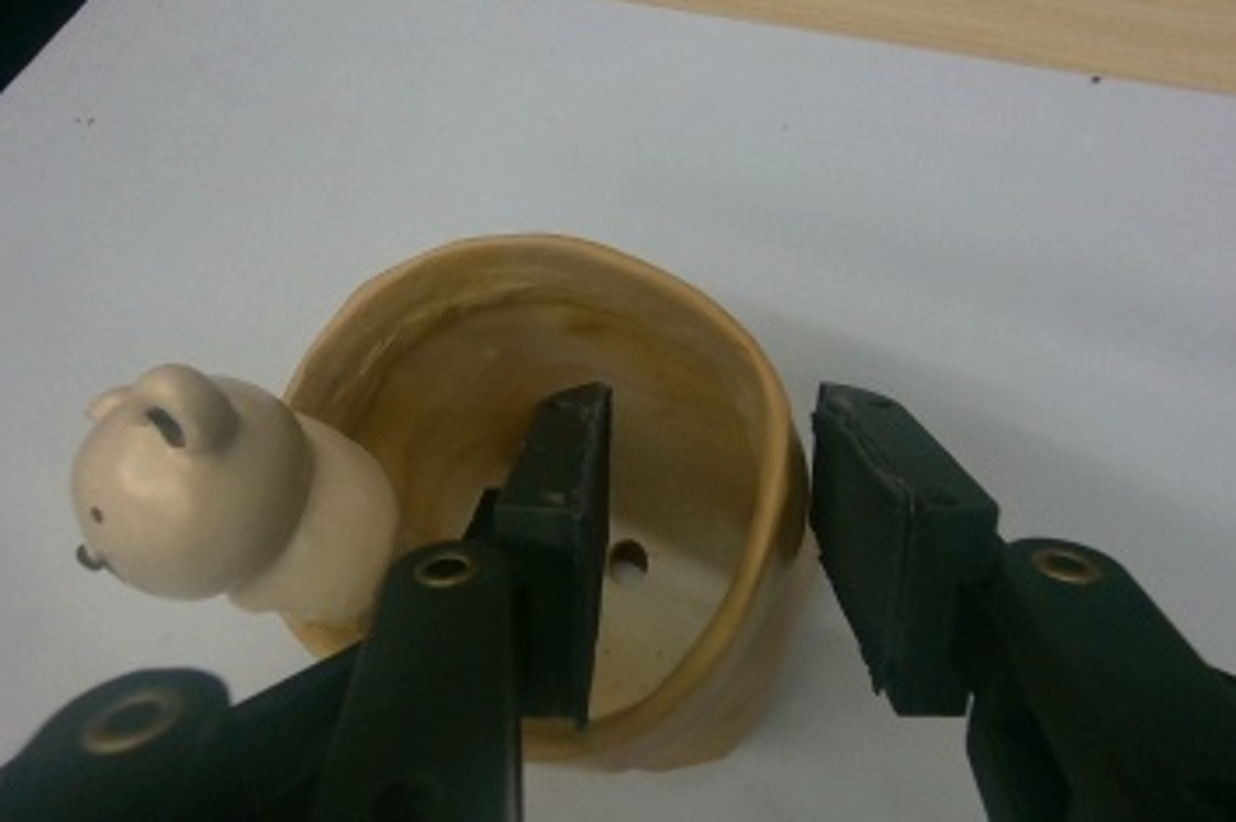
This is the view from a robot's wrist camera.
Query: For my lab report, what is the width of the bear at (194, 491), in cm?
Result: The bear at (194, 491): about 2.4 centimetres.
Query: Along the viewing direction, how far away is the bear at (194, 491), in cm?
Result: The depth is 7.8 centimetres.
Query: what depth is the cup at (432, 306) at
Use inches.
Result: I'd estimate 3.7 inches.
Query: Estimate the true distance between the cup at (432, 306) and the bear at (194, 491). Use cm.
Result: 3.3 centimetres
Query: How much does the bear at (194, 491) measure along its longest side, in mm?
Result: 35 millimetres or so.
